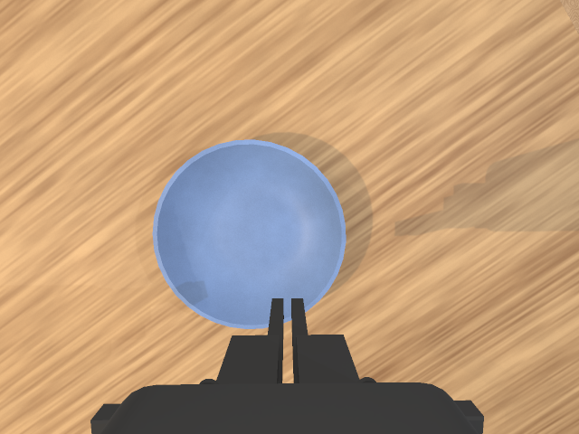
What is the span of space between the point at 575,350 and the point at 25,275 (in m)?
0.446

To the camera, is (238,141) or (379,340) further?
(379,340)

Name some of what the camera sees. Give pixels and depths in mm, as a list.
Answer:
- bowl (248, 232): 239 mm

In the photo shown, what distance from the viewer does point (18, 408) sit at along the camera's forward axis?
0.850 feet

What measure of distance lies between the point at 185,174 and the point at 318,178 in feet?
0.295

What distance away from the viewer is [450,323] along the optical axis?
255 millimetres

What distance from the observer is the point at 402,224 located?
0.244 m

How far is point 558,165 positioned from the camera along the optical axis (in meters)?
0.239

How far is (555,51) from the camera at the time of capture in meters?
0.228

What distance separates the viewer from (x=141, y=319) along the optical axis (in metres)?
0.251

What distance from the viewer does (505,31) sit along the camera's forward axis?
226 mm

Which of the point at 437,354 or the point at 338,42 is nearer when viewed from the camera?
the point at 338,42

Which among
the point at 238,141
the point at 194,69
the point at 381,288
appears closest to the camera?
the point at 238,141

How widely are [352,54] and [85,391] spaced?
0.337 metres

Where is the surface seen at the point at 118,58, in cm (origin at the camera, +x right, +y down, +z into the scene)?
(-12.2, -11.3, 22.4)

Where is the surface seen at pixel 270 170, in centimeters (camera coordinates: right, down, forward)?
(-1.4, -3.3, 22.6)

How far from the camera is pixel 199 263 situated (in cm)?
23.5

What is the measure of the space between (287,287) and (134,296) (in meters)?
0.121
